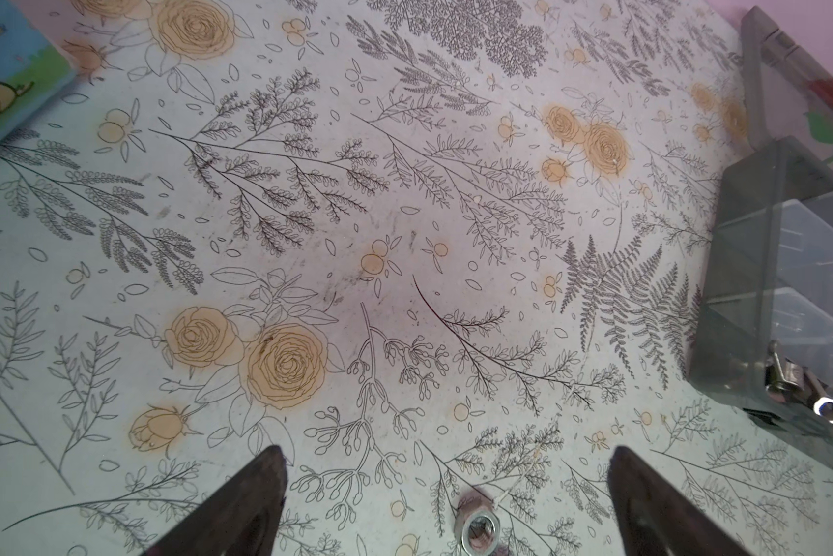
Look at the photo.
From fingertips to the silver hex nut near 478,530, what's the distance?
=> approx. 11.9 cm
